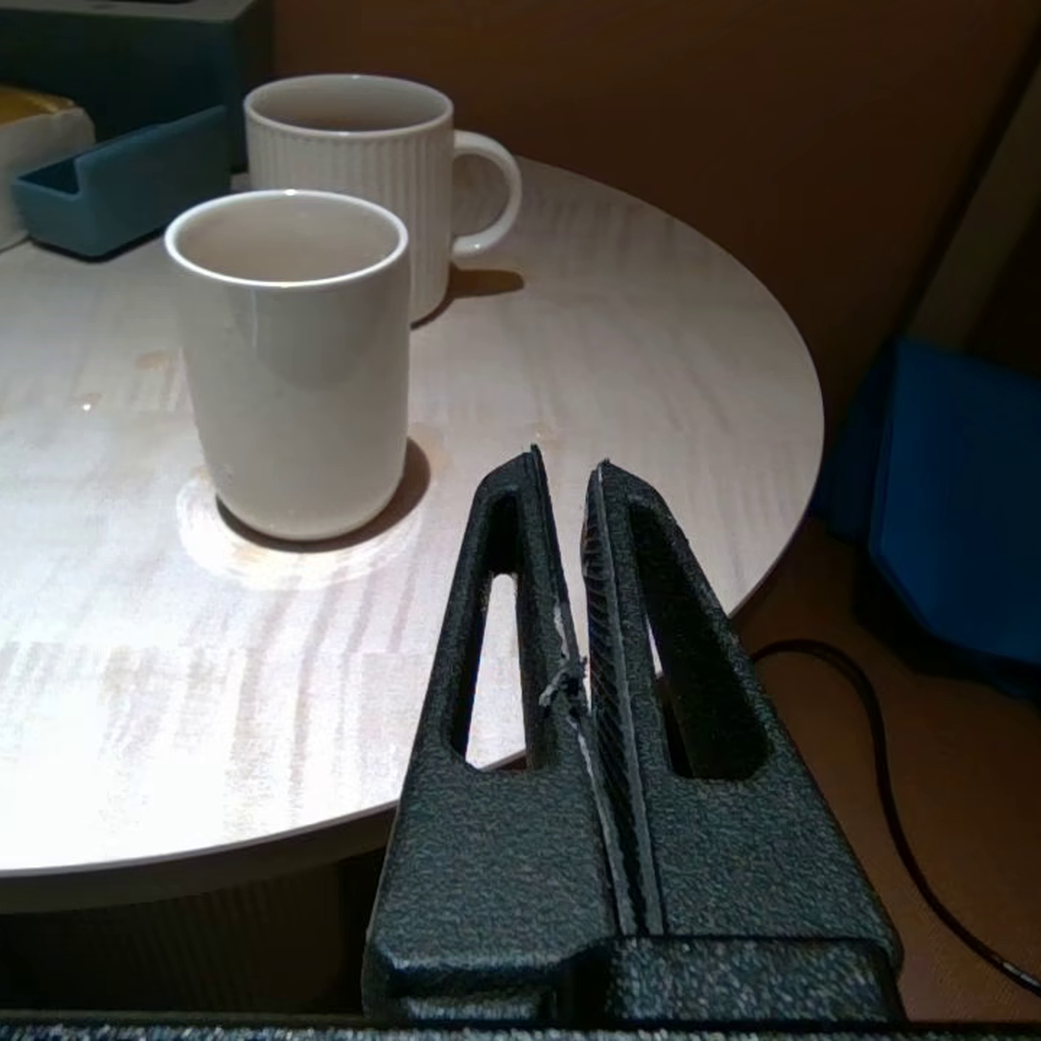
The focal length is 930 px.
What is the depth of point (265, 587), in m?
0.312
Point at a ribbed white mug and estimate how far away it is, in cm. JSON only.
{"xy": [363, 161], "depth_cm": 38.6}
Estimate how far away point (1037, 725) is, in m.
0.675
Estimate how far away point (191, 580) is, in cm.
31.4
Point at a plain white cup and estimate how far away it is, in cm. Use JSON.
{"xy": [295, 360], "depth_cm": 26.6}
